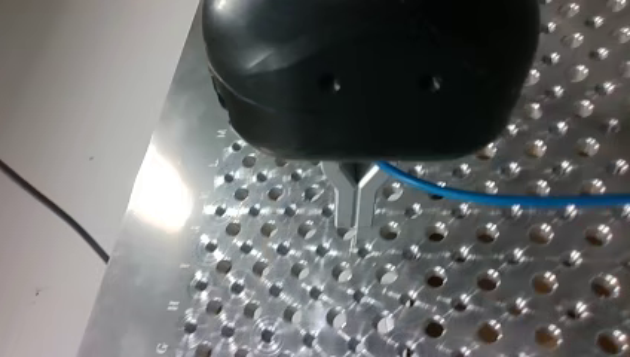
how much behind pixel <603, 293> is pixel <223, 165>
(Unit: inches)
Around 3.4in deeper.
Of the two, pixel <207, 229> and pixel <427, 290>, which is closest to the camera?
Pixel <427, 290>, it seems.
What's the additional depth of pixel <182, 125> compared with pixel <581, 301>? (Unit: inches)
Roughly 4.3in farther from the camera.
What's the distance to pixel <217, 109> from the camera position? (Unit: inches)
10.7in from the camera.
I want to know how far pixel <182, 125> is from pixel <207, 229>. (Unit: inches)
It's about 3.0in.
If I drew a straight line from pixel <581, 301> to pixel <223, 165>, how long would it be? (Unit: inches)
Roughly 7.1in.
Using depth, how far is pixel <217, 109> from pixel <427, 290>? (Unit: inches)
Straight line: 6.4in.
